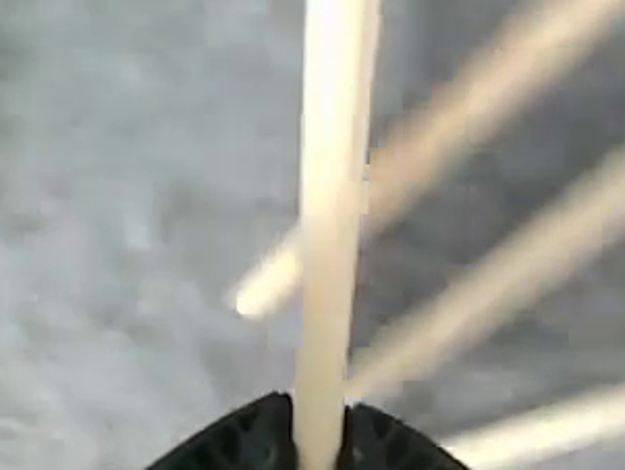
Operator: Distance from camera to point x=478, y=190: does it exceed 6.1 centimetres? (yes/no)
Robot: Yes
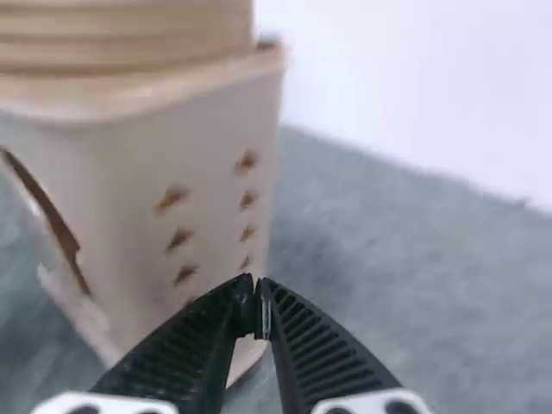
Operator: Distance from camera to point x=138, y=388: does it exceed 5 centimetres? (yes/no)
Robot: Yes
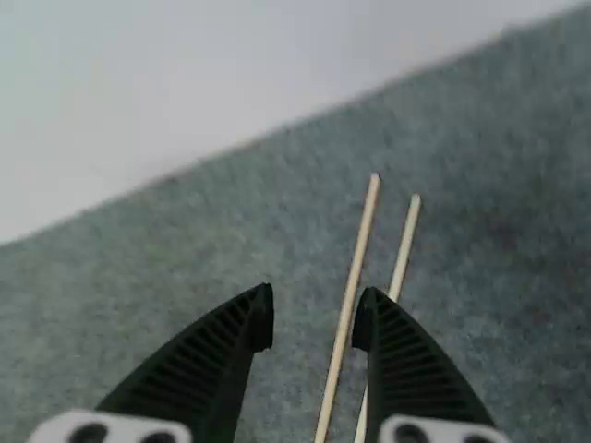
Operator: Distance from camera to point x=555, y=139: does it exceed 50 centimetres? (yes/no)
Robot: No
